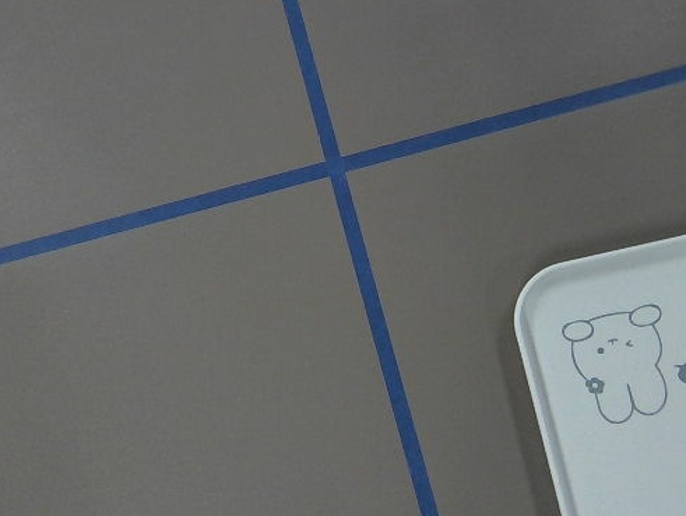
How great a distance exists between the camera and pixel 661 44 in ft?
1.326

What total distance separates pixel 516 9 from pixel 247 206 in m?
0.211

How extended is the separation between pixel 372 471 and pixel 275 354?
0.090 meters

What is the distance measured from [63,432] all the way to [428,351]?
0.226 meters

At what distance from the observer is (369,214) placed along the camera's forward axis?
402mm

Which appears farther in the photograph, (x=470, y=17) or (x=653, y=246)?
(x=470, y=17)

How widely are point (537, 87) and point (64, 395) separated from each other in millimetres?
348

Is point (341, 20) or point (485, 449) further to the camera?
point (341, 20)

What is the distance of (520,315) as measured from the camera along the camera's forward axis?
1.253 feet

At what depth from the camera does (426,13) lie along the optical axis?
0.411 meters

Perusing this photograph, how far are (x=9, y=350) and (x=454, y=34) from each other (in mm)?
340

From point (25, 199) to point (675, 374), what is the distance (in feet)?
1.351

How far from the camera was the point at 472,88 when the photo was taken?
40.6 cm

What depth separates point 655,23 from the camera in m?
0.405

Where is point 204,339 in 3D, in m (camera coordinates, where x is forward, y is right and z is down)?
(0.399, -0.084, 0.049)

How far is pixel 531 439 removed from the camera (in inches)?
15.24

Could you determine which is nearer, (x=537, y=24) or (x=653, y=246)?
(x=653, y=246)

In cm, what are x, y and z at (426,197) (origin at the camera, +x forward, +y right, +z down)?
(40.1, 5.2, -3.7)

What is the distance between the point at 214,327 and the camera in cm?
39.9

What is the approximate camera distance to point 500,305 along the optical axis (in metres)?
0.394

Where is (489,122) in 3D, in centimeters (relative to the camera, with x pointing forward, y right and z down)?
(40.4, 9.2, -8.5)
